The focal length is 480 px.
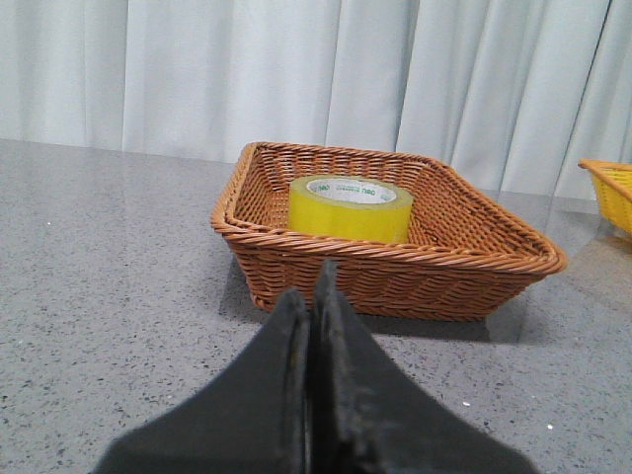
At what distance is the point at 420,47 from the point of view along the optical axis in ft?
2.397

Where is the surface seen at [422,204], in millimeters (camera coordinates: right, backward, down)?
(123, -567, -12)

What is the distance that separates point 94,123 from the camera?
2.476 ft

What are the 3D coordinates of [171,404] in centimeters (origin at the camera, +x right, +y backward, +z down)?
(-7.3, -24.4, 9.5)

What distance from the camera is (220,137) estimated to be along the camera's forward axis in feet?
2.545

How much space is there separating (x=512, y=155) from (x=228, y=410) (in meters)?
0.826

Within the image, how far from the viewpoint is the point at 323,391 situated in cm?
8.4

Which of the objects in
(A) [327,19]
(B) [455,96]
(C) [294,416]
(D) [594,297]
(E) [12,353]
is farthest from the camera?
(B) [455,96]

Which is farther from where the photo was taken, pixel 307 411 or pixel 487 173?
pixel 487 173

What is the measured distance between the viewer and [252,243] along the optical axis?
29.2 cm

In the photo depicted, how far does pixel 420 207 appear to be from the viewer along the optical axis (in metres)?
0.566

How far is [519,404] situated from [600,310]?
18.2cm

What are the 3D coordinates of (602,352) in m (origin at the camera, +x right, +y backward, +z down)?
(0.200, -0.342, 0.096)

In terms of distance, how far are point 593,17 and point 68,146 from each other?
83.1 centimetres

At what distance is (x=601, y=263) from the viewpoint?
0.524 m

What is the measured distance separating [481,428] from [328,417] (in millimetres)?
214

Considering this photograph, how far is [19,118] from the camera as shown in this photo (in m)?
0.752

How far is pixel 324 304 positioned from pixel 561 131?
2.664ft

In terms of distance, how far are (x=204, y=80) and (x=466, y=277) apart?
1.846 feet

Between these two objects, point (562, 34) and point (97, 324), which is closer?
point (97, 324)

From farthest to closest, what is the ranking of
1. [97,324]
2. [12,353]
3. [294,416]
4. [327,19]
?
1. [327,19]
2. [97,324]
3. [12,353]
4. [294,416]

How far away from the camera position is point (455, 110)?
0.781 m

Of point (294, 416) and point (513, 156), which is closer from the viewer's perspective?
point (294, 416)
